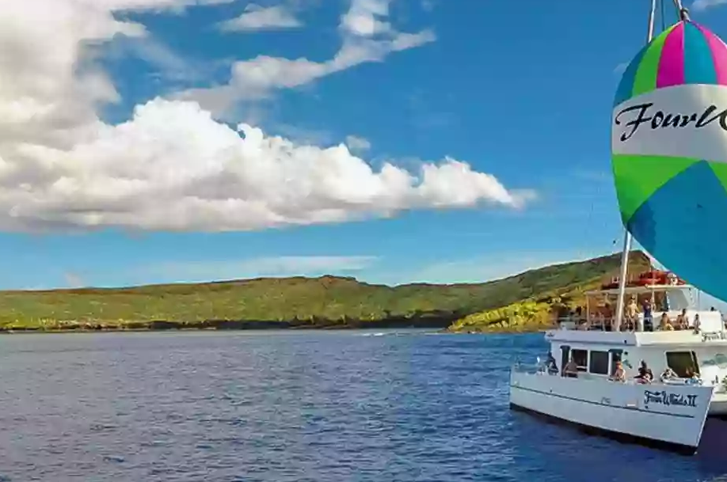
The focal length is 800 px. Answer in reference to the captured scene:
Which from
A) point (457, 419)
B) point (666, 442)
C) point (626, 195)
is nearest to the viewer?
point (666, 442)

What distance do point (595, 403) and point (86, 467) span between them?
20.0 meters

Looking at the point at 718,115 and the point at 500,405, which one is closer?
the point at 718,115

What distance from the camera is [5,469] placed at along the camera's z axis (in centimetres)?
3046

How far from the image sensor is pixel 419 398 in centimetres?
5308

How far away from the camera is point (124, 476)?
93.2 ft

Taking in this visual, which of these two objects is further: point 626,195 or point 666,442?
point 626,195

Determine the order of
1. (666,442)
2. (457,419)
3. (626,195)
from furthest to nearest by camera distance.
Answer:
(457,419)
(626,195)
(666,442)

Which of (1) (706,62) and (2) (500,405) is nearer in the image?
(1) (706,62)

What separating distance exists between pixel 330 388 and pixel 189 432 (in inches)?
941

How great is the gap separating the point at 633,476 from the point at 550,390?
36.7ft

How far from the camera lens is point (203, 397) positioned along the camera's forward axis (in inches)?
2256

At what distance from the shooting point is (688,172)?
3038 centimetres

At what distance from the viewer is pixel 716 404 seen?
27.1 m

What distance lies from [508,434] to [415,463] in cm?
767

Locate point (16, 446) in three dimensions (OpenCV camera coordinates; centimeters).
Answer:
(-1548, 924, 3617)

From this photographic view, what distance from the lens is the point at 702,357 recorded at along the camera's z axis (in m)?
30.8

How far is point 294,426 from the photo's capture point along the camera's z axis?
40210mm

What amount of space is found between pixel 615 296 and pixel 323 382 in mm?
34678

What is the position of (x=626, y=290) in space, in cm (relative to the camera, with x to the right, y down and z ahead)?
(1203, 229, 3601)

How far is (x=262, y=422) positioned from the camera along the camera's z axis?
42361 millimetres

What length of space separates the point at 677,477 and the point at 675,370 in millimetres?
6737

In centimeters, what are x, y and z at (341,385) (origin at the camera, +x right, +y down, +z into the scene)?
(-173, 1177, 6452)
